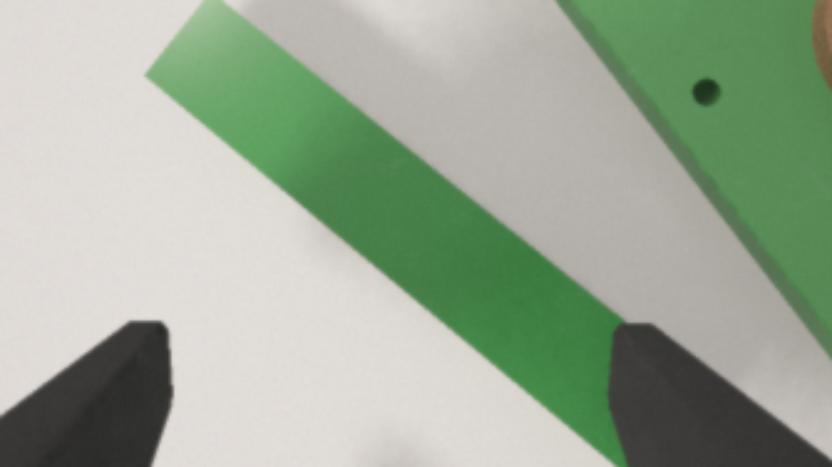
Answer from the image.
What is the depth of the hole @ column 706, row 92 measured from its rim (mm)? approx. 6 mm
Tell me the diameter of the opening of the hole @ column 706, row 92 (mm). approx. 5 mm
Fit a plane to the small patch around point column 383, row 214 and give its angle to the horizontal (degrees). approx. 0°
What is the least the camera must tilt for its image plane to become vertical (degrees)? approx. 83°
